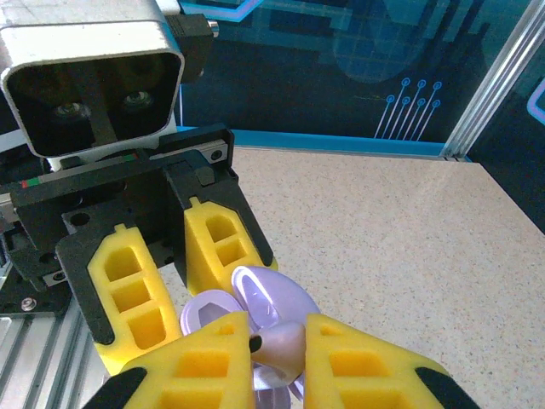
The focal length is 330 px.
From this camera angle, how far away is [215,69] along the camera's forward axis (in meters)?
0.615

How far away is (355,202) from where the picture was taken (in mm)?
581

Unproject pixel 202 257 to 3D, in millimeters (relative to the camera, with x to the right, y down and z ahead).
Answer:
(-27, 19, 124)

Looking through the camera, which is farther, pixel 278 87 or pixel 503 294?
pixel 278 87

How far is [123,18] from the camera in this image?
80 millimetres

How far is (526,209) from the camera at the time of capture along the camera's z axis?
2.115ft

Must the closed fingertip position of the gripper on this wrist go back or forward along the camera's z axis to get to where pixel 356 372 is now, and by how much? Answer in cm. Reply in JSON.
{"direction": "back", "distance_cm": 2.1}

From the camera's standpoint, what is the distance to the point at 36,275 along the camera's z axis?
0.136 meters

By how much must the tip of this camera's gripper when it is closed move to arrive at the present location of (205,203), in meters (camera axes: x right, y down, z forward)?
(-0.028, -0.036, 0.038)

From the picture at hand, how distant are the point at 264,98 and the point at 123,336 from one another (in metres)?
0.625

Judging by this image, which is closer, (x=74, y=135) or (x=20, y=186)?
(x=74, y=135)

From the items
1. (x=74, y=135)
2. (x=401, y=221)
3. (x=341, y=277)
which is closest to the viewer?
(x=74, y=135)

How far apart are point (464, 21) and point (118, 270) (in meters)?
0.738

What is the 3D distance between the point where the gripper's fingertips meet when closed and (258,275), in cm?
2.0

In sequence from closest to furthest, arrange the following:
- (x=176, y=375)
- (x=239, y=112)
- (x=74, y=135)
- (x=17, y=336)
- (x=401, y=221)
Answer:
(x=176, y=375) → (x=74, y=135) → (x=17, y=336) → (x=401, y=221) → (x=239, y=112)

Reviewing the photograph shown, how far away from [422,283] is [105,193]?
46.2cm

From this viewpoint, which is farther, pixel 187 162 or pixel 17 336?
pixel 17 336

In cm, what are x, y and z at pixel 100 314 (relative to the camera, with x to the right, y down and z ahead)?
(-5.3, 3.3, 10.1)

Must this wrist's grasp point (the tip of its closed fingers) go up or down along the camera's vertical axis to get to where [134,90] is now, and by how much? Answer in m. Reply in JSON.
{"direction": "up", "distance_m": 0.067}

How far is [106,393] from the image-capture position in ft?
0.183

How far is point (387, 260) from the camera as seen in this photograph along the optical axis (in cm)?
49.7

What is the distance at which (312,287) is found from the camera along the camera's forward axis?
0.441m

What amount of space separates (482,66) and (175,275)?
28.24 inches

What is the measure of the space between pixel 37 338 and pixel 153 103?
36.1 cm

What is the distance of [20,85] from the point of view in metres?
0.072

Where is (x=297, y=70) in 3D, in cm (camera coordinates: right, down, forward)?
(4.6, -26.4, 63.7)
